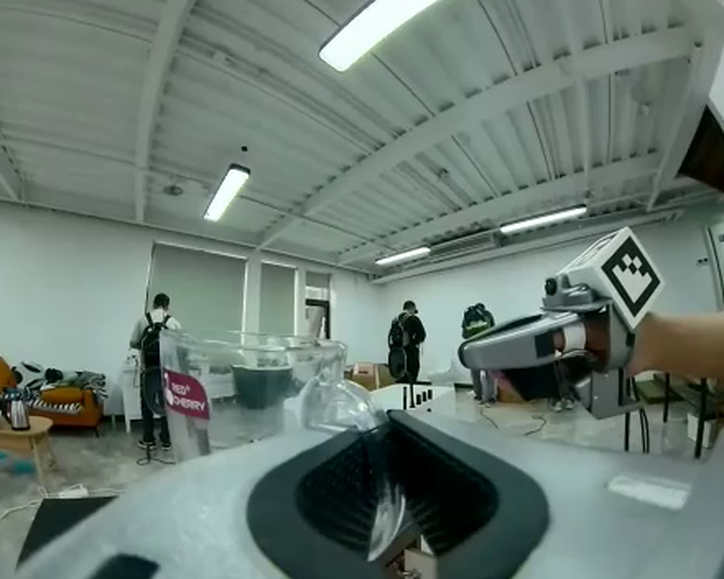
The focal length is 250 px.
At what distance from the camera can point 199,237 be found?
146.89 inches

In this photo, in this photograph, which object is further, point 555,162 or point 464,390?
point 464,390

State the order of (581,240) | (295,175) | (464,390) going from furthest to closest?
(464,390) → (581,240) → (295,175)

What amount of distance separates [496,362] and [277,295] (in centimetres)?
476.9

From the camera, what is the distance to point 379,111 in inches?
70.26

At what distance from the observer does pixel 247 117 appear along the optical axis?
1747 mm

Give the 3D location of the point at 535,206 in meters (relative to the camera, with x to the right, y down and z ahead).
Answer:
(2.596, -1.271, 3.151)

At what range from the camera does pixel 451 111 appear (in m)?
1.681

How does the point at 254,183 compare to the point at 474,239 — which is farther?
the point at 474,239

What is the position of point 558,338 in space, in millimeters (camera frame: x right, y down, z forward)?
(163, 41, 170)

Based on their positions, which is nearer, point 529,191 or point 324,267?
point 529,191

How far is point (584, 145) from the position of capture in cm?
168.6

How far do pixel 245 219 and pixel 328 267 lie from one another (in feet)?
7.016

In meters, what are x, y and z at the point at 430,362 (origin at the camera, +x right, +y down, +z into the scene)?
(1.417, 1.538, 4.950)

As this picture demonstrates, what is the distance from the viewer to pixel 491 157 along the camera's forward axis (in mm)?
2243

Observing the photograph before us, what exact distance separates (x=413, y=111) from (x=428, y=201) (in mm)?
1581

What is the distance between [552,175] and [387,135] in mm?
2079

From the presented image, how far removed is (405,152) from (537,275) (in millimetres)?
3346

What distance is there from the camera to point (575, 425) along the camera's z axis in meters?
1.983

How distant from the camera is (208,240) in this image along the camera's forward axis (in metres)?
3.833

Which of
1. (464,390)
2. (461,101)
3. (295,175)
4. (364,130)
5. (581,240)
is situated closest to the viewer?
(461,101)

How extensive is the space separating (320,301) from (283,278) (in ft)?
3.056

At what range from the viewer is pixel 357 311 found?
5726mm
